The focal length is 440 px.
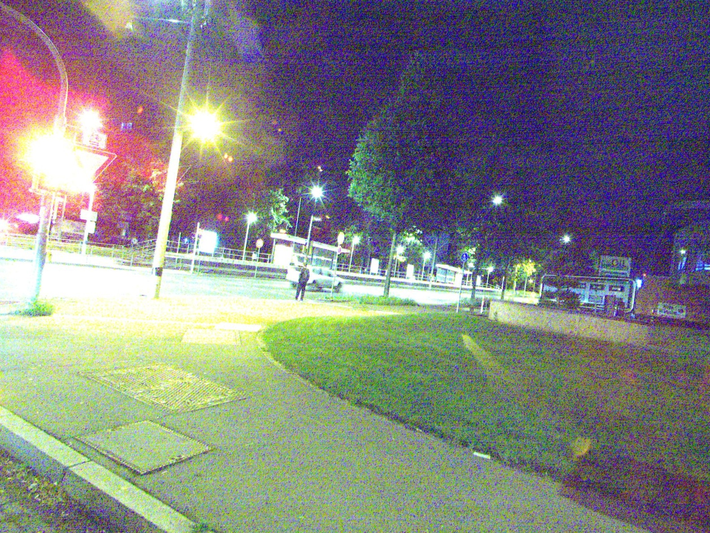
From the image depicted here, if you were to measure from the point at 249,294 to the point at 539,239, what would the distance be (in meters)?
33.2

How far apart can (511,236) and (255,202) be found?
33997 millimetres

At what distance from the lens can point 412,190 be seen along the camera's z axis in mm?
25369

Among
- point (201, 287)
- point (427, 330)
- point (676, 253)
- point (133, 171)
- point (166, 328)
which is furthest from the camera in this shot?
point (676, 253)

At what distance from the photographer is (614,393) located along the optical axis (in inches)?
195

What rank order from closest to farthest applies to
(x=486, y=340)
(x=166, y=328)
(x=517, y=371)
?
1. (x=517, y=371)
2. (x=486, y=340)
3. (x=166, y=328)

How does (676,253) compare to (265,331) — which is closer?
(265,331)

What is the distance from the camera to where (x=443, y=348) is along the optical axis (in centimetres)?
652

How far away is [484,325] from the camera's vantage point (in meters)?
7.56

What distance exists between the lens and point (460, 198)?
23.5 m

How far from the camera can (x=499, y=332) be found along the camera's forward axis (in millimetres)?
7043

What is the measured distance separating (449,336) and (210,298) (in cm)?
1136

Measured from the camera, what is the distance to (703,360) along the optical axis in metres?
6.24

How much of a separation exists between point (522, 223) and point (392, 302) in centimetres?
1631

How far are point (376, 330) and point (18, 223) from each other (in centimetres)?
5941

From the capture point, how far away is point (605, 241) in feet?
251

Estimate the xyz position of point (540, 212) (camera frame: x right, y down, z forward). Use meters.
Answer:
(18.73, -5.25, 43.42)

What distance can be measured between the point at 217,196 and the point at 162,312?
56.6m

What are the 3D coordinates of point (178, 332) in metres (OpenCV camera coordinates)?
(-3.23, 1.17, 8.21)

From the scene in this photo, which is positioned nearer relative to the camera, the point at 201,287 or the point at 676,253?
the point at 201,287

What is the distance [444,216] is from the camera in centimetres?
2492

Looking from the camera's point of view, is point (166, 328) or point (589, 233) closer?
point (166, 328)

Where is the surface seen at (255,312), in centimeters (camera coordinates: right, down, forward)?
(-281, 126, 1262)
